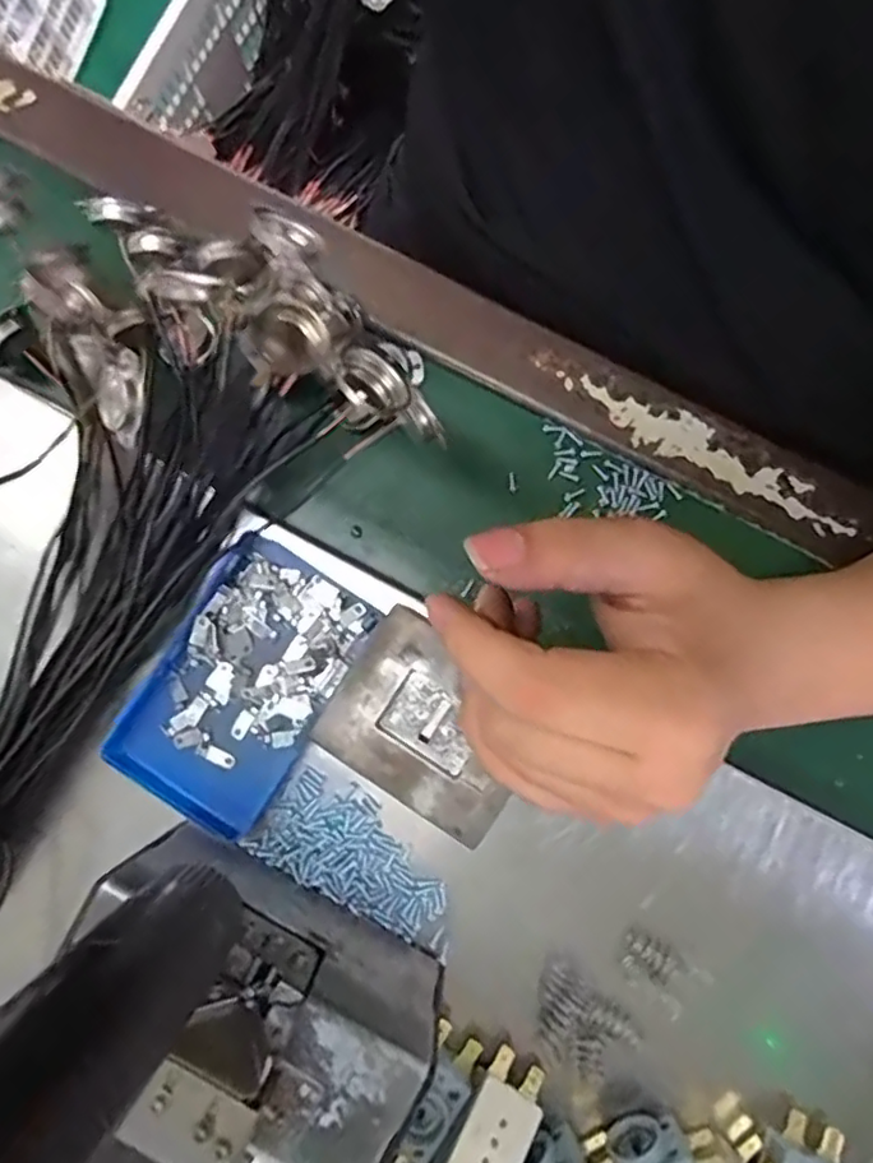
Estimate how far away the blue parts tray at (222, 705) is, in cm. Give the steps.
Edges: (312, 566), (161, 801)
Actual size: about 11.9 cm
Apparent size = sqrt((312 - 161)^2 + (801 - 566)^2) = 279 px
Focal length: about 730 px
Distance from the camera = focal length * actual size / apparent size = 730 * 11.9 / 279 = 31.1 cm
